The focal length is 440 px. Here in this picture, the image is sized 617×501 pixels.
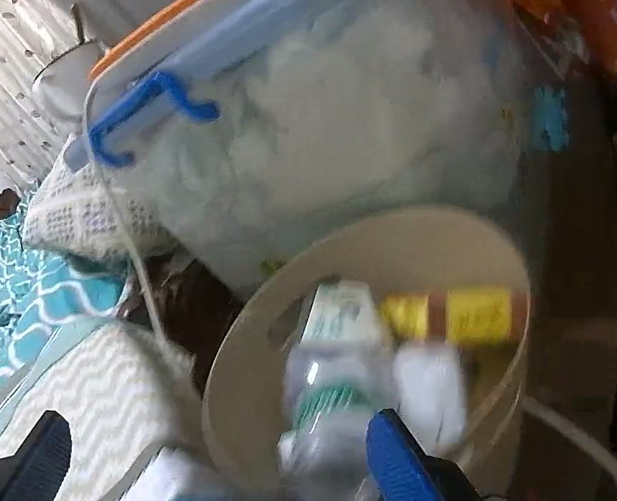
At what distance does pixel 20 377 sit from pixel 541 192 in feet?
2.48

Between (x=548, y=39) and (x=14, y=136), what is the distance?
220.5 centimetres

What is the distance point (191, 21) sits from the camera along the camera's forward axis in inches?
10.55

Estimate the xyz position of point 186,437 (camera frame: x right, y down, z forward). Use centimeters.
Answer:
(-7.2, 11.4, 24.7)

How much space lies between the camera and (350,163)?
320mm

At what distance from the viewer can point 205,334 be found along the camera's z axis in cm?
58.1

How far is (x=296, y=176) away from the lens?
0.35 metres

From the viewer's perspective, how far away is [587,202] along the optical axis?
1.612 ft

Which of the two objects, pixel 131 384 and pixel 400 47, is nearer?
pixel 400 47

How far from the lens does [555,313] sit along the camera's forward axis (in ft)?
1.36

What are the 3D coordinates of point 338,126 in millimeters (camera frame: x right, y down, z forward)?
(23, -85, 299)

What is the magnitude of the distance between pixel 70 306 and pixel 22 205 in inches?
72.86

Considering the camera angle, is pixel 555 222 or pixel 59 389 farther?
pixel 555 222

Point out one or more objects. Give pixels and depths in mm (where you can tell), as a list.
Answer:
- round beige bin (217,413): 265 mm
- clear plastic bottle (325,406)
- yellow box (462,312): 208 mm

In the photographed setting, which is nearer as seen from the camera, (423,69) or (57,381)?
(423,69)

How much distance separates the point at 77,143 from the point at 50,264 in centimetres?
51.1

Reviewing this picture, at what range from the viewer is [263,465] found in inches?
10.11

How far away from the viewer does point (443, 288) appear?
31.4 centimetres
